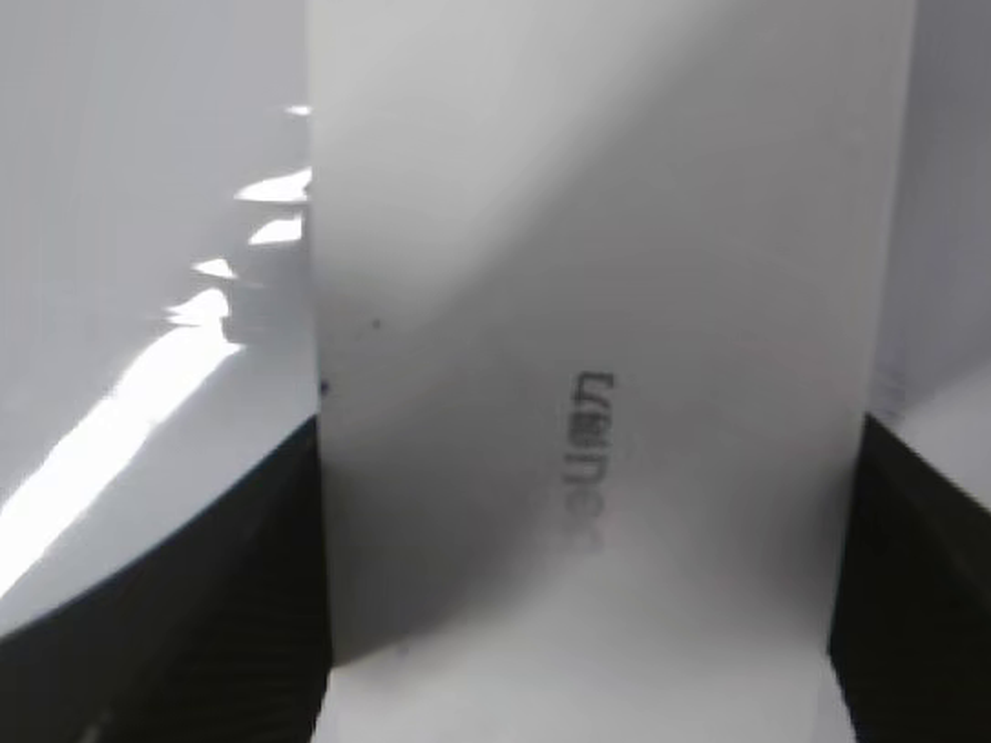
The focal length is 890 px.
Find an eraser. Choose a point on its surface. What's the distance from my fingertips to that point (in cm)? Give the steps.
Where the fingertips would meet: at (579, 467), depth ≈ 12.1 cm
Eraser: at (603, 240), depth ≈ 10.0 cm
Forward = object depth - fingertip depth = 10.0 - 12.1 = -2.1 cm
Right of the fingertips ≈ 0.3 cm
Down from the fingertips ≈ -3.0 cm
Distance = sqrt(forward^2 + right^2 + down^2) = sqrt((-2.1)^2 + 0.3^2 + (-3.0)^2) = 3.7 cm
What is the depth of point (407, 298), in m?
0.101
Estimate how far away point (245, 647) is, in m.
0.080
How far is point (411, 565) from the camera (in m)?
0.109
